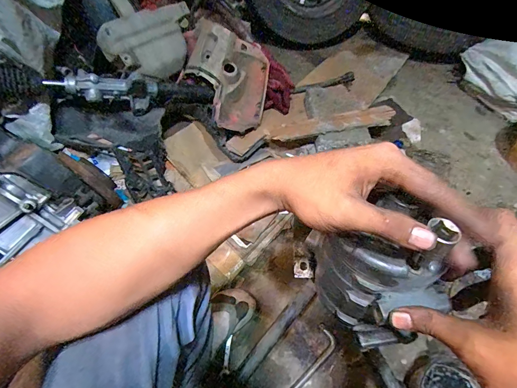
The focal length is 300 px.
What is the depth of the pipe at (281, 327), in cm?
67.3
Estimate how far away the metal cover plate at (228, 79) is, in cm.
98.0
